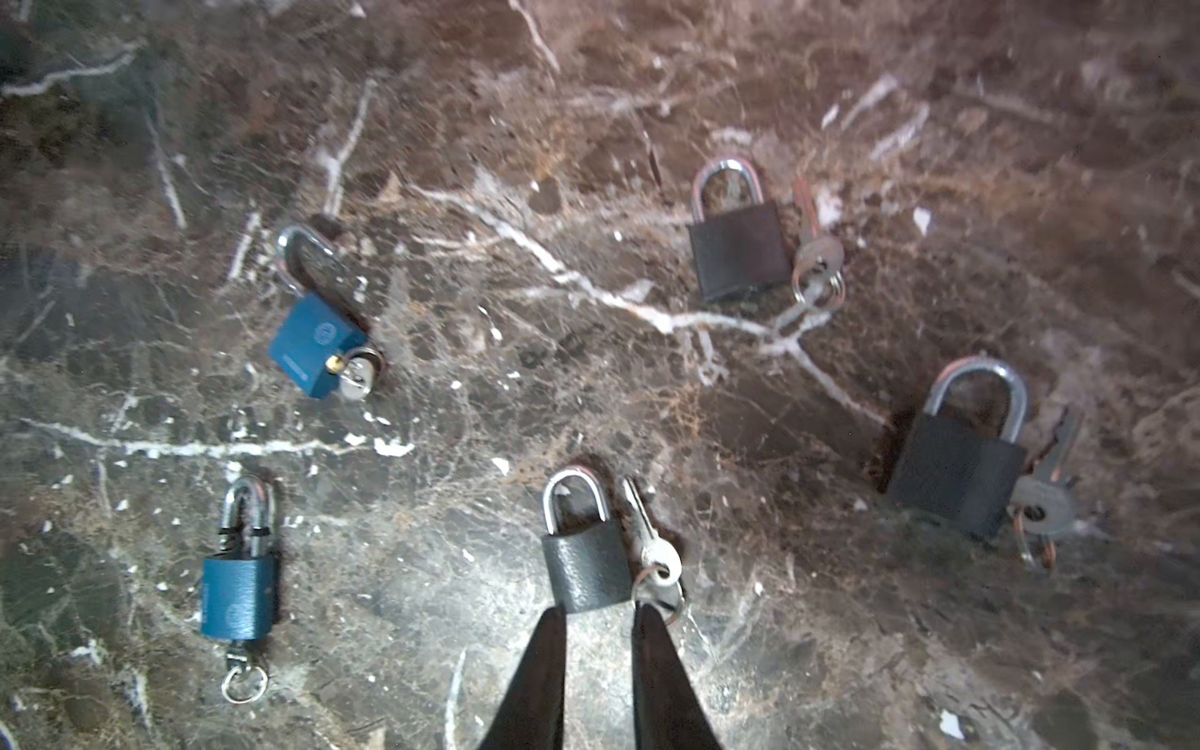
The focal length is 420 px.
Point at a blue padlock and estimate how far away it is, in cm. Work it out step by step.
Position in the image: (239, 582)
Opposite edges: (200, 588), (276, 590)
Apparent size = √((276 − 200)² + (590 − 588)²) = 76 px
True size ≈ 3.8 cm
Depth = focal length × true size / apparent size = 420 × 3.8 / 76 = 21.0 cm
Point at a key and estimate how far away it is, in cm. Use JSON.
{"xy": [656, 553], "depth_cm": 16.3}
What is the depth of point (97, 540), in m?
0.25
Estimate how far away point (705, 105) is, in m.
0.17
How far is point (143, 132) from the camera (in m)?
0.27
